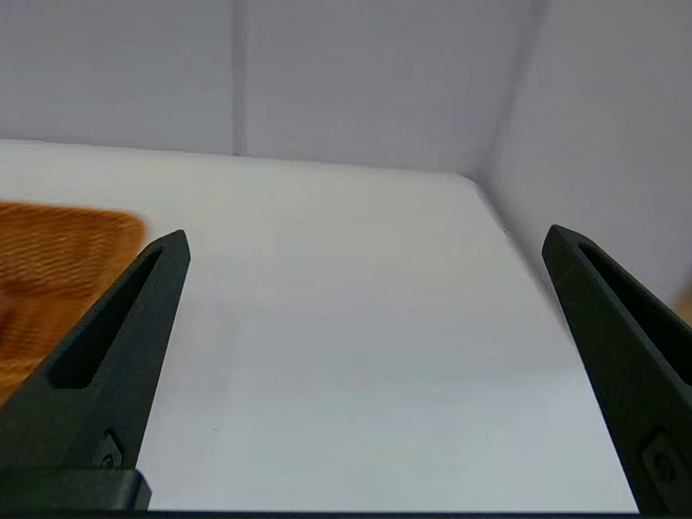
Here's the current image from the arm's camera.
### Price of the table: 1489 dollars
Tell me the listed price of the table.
The table is priced at 1489 dollars.

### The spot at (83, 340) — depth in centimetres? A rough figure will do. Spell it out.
eight centimetres

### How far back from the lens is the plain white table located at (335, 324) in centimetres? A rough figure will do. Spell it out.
forty centimetres

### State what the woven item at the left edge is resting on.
A white table

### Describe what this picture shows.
Two black gripper fingers frame a mostly empty white tabletop, with part of an orange-brown woven basket at the left and pale grey panels behind.

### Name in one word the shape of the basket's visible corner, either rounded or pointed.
Rounded

